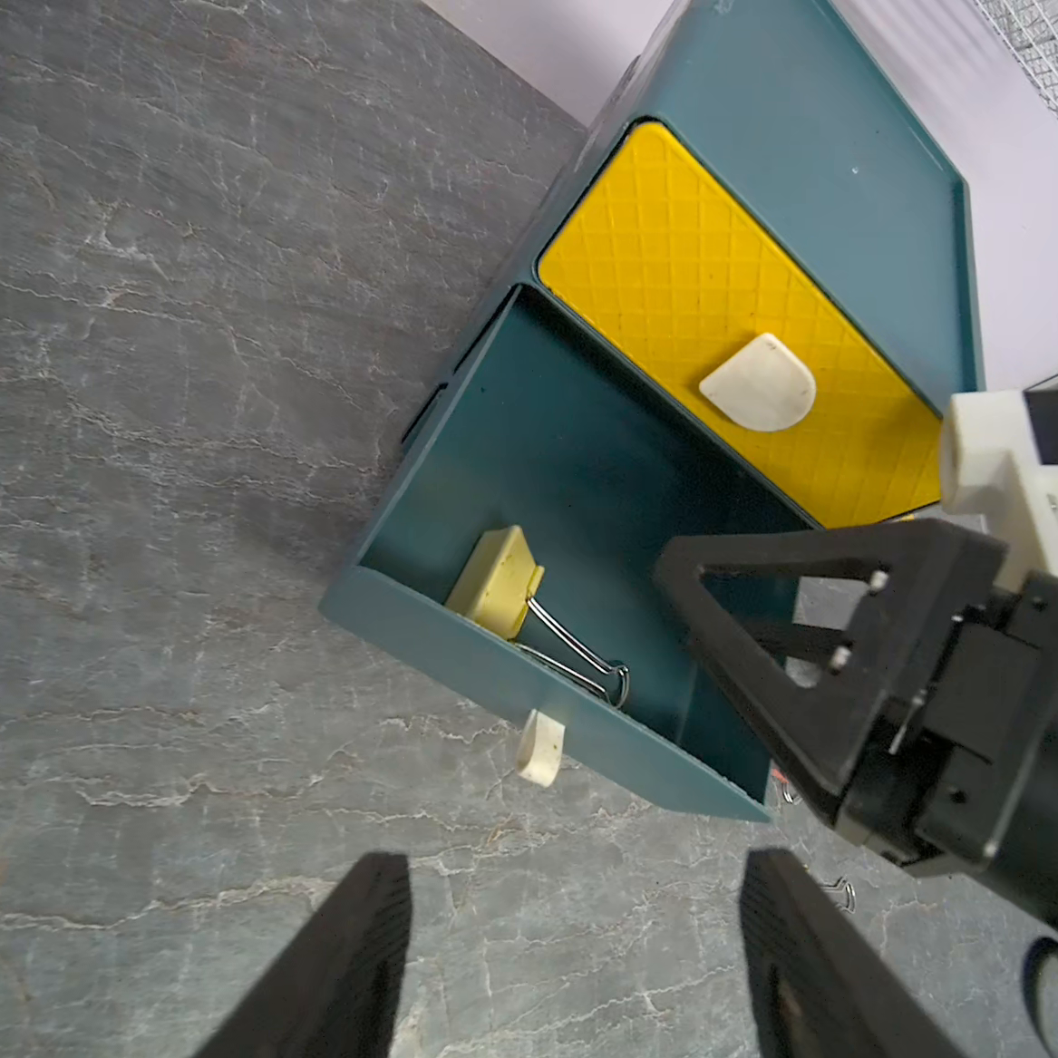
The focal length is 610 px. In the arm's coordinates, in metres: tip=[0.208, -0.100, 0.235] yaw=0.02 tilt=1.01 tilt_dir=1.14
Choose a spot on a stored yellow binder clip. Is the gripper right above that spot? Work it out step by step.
Stored yellow binder clip: at (500, 576)
Where the gripper would land: (275, 837)
Error right in the picture: about 0.055 m
Error up in the picture: about 0.096 m
Picture right, in the arm's axes = (cos(yaw), sin(yaw)) = (cos(0.02), sin(0.02)) = (1.000, 0.020)
Picture up, in the arm's axes = (-sin(yaw), cos(yaw)) = (-0.020, 1.000)
Move = error right * picture right + error up * picture up = 0.055 * (1.000, 0.020) + 0.096 * (-0.020, 1.000) = (0.053, 0.097) m
Target = tip + move = (0.208, -0.100) + (0.053, 0.097) = (0.261, -0.003) m
Distance to move = sqrt(0.053^2 + 0.097^2) = 0.111 m
Lined up (within 0.02 m)? 0.111 >= 0.02, so no
